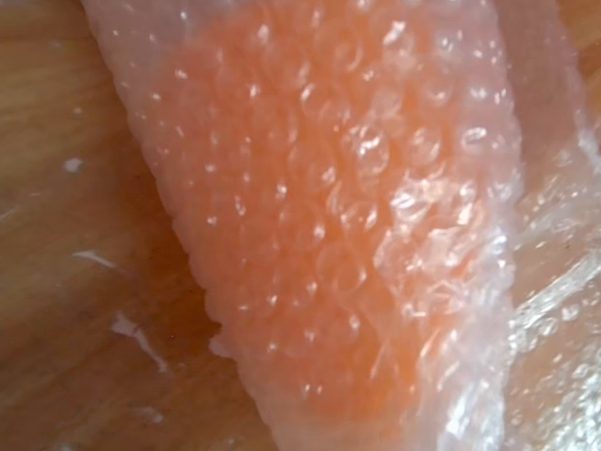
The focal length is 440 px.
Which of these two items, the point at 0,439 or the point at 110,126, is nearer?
the point at 0,439

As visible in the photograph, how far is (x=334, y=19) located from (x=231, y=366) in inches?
4.11

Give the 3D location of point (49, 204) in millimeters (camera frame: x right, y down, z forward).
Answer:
(-67, -4, 137)

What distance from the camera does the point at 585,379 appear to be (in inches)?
5.93

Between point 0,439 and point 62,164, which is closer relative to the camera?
point 0,439

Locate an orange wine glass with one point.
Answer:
(316,224)

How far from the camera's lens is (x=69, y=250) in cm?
13.6

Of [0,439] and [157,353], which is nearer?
[0,439]

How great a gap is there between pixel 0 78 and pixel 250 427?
0.117 m

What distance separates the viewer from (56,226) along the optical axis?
0.137 m

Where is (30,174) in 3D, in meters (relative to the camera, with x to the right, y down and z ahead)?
(-0.071, -0.011, 0.137)

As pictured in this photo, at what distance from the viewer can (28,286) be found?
0.130 m

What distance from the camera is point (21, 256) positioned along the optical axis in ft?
0.430

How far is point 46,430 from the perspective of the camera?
123 millimetres

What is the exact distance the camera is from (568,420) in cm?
14.7

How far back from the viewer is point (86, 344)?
13.2 cm
